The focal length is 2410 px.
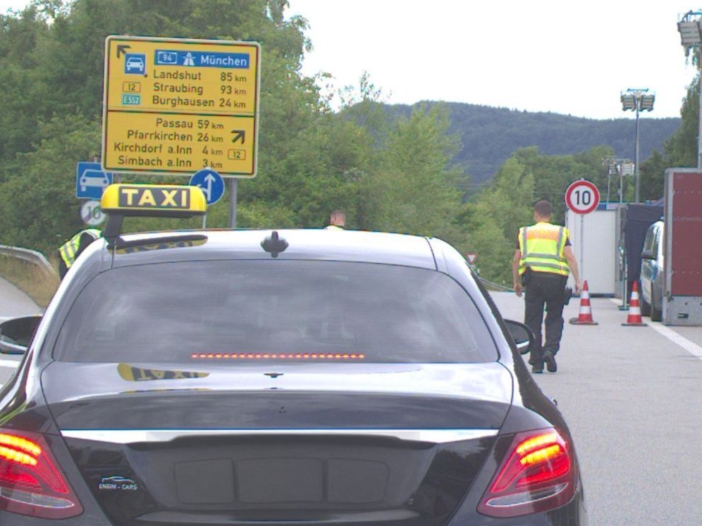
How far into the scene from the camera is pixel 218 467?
636cm

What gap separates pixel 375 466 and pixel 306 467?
0.60 feet

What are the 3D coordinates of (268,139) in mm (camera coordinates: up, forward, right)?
(2653, 52061, -1771)

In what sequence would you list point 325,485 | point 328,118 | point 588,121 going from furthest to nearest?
point 328,118 → point 588,121 → point 325,485

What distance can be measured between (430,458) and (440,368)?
241 mm

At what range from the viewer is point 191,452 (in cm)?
633

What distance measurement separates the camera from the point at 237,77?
51980 millimetres

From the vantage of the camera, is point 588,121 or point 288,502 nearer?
point 288,502

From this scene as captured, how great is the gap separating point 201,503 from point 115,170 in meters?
50.6

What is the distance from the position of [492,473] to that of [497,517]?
0.13m

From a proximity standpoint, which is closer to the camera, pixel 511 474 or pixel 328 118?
pixel 511 474

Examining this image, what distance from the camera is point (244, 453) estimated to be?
20.9ft

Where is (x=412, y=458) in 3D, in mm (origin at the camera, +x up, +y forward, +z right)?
(-506, 6294, 161)

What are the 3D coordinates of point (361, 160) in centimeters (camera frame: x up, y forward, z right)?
(271, 6379, 28)

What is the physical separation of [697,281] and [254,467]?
3535cm

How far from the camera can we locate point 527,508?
21.0 ft

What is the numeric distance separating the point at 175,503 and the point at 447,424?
2.40 feet

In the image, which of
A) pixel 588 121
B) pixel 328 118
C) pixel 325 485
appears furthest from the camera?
pixel 328 118

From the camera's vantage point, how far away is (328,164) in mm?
61028

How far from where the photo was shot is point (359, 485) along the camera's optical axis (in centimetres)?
636

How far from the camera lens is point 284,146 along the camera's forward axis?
2045 inches

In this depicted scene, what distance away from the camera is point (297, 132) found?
202 feet
